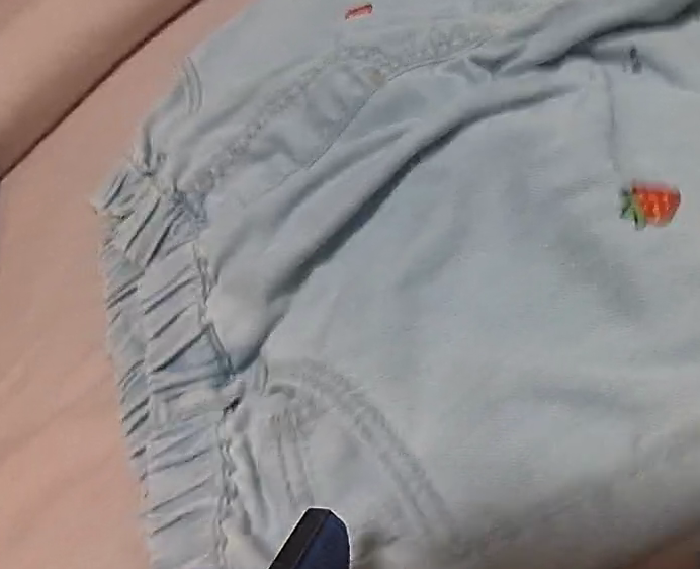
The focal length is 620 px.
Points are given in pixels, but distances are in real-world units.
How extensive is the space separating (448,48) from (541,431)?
0.154 metres

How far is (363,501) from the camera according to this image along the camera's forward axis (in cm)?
14.5

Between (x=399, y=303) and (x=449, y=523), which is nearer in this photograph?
(x=449, y=523)

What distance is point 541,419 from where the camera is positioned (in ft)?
0.444

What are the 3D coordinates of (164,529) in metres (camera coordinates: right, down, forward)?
(-0.062, 0.073, 0.182)

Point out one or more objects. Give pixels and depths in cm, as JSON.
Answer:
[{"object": "gathered elastic waistband", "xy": [179, 369], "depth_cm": 20.7}]

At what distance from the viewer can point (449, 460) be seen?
14.0cm

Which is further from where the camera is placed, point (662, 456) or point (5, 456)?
point (5, 456)

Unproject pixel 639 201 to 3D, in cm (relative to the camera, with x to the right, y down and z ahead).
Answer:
(7.6, -2.3, 15.5)

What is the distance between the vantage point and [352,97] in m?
0.235

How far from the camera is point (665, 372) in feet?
0.417

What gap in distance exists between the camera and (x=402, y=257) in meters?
0.183

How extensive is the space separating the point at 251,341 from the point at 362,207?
0.055 m

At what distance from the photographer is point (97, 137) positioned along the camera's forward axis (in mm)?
406

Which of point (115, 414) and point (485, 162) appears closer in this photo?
point (485, 162)

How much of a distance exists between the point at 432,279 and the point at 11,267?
32.1 centimetres

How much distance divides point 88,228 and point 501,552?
0.969ft

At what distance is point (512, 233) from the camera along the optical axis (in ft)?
0.555
